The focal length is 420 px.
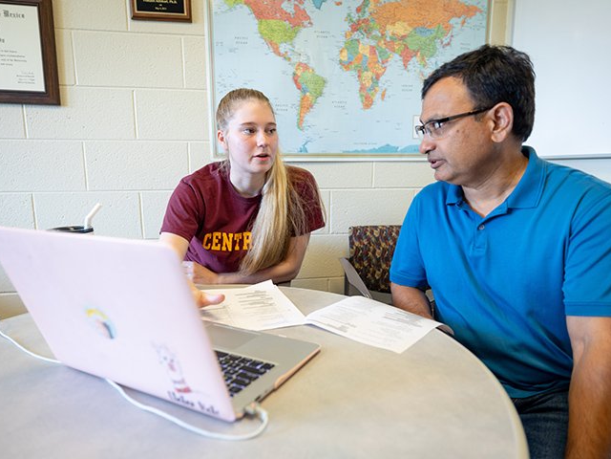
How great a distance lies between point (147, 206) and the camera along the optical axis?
6.60 ft

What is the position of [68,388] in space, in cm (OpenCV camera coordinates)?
(-37, 25, 67)

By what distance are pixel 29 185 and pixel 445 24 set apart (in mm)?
2153

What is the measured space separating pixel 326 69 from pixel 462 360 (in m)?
1.69

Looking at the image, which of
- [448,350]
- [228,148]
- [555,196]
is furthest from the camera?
[228,148]

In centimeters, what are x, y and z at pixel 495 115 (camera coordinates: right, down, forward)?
(49, -29, 105)

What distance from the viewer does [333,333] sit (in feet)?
2.88

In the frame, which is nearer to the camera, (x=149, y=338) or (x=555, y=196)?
(x=149, y=338)

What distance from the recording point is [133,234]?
2.02 m

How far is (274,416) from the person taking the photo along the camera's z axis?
583 millimetres

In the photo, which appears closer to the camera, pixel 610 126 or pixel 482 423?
pixel 482 423

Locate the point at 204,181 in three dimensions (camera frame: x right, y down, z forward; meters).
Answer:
(-0.39, -0.19, 1.62)

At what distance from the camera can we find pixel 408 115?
2189 mm

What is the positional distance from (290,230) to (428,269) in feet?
2.20

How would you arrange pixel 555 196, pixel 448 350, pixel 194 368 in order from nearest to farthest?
1. pixel 194 368
2. pixel 448 350
3. pixel 555 196

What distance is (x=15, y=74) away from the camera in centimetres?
182

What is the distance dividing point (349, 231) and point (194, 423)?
1518mm

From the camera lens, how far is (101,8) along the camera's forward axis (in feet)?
6.06

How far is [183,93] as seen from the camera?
77.6 inches

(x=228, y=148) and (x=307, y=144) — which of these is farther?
(x=307, y=144)

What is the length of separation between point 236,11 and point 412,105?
0.98m

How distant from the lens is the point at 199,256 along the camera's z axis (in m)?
1.68

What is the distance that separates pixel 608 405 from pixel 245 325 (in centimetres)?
73
